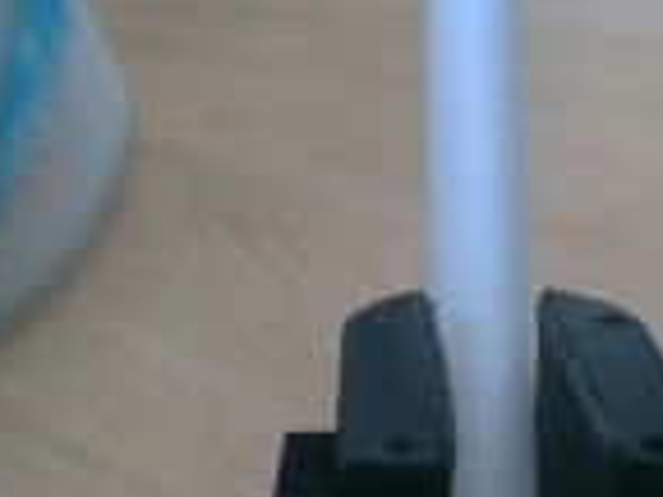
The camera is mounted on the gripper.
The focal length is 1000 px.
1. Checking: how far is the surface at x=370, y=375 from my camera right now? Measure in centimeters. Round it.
Around 9 centimeters.
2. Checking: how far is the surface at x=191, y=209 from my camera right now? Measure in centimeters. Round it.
Around 39 centimeters.
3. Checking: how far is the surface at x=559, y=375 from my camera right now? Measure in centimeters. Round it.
Around 9 centimeters.
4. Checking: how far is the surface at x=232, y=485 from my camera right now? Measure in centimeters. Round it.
Around 28 centimeters.
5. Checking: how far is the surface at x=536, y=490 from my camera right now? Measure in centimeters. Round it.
Around 10 centimeters.
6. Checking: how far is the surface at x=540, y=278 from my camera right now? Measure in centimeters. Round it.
Around 30 centimeters.
